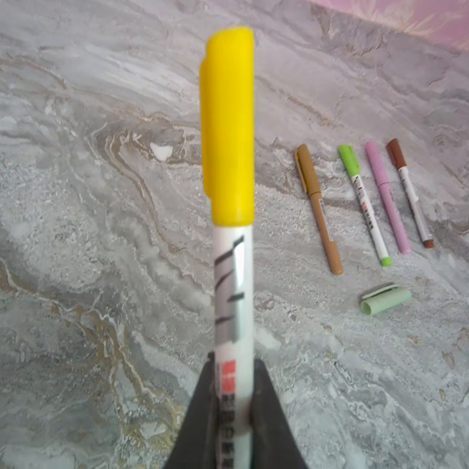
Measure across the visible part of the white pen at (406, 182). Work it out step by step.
Real size: about 13.8 cm
Opposite edges: (391, 140), (431, 248)
Size in the image = sqrt((431 - 391)^2 + (248 - 140)^2) = 115 px
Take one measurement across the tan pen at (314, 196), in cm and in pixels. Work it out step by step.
Real size: about 13.4 cm
Opposite edges: (299, 147), (338, 275)
Size in the image = sqrt((338 - 299)^2 + (275 - 147)^2) = 134 px
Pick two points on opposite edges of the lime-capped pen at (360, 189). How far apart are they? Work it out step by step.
Real size: about 13.9 cm
Opposite edges: (344, 144), (389, 265)
Size in the image = sqrt((389 - 344)^2 + (265 - 144)^2) = 129 px
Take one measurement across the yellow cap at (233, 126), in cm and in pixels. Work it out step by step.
Real size: about 1.3 cm
Opposite edges: (202, 126), (253, 126)
Size in the image = 253 - 202 = 51 px
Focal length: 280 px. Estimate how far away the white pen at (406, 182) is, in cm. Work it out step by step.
Depth = focal length * real size / size in the image = 280 * 13.8 / 115 = 33.6 cm
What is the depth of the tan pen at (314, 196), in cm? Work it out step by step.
Depth = focal length * real size / size in the image = 280 * 13.4 / 134 = 28.0 cm
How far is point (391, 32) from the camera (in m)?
0.529
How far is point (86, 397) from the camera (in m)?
0.180
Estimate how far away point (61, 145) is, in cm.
24.1
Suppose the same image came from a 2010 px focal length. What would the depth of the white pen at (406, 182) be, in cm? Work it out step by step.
Depth = focal length * real size / size in the image = 2010 * 13.8 / 115 = 241.2 cm
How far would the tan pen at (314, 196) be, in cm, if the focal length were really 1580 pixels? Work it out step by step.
Depth = focal length * real size / size in the image = 1580 * 13.4 / 134 = 158.0 cm
